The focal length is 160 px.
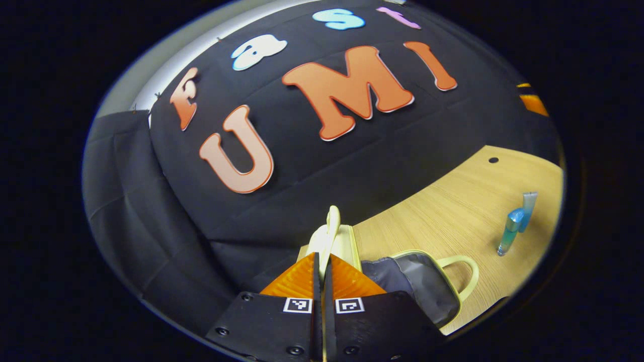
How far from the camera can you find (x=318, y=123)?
0.499m

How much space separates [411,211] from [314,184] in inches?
15.81

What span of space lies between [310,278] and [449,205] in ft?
1.906

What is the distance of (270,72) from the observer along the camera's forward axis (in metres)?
0.404

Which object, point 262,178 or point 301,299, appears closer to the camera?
point 301,299

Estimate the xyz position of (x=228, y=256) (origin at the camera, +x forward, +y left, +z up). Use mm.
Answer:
(674, 504, -437)

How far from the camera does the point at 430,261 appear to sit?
273mm

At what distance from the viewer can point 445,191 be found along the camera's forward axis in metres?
0.519

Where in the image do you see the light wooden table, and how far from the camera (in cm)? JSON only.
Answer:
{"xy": [452, 211], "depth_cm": 40.9}

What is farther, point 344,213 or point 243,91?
point 344,213

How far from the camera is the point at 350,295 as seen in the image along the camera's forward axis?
72 millimetres

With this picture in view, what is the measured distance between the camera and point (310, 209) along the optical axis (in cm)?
64.0

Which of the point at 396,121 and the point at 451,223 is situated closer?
the point at 451,223

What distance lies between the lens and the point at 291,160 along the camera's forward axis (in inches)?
21.55

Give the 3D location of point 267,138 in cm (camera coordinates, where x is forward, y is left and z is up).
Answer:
(50.7, 19.0, 18.2)

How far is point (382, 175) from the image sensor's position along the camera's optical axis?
593 mm

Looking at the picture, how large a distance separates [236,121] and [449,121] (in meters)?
0.849

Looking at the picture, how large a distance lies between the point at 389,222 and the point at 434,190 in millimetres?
261
